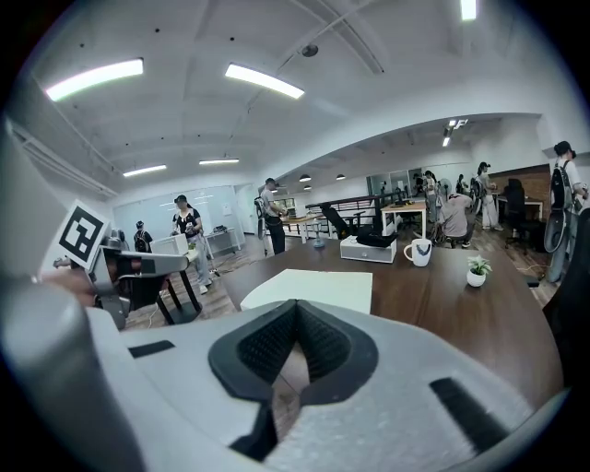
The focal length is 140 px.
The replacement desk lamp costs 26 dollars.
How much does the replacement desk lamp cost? 26 dollars
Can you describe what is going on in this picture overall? A wide-angle view shows a large indoor room with a brown table in front, holding a mug, a small potted plant and a few other items. Several people are standing or sitting around the room near other tables and chairs. A grey gripper with dark jaws fills the bottom of the view.
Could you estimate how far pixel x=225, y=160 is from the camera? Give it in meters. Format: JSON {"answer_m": 3.82}
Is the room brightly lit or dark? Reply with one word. Bright
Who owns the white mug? I can't tell from the photo who owns the mug.
